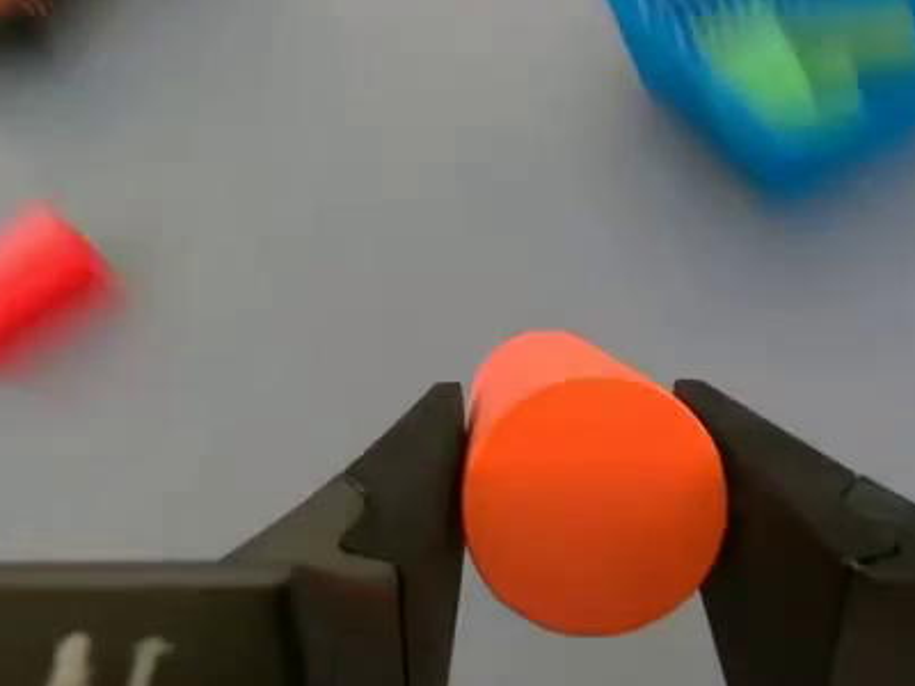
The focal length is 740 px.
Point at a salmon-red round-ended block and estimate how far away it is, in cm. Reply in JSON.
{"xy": [595, 479], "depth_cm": 7.6}
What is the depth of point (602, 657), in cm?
19.1
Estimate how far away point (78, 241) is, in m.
0.292
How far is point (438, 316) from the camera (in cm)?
25.8
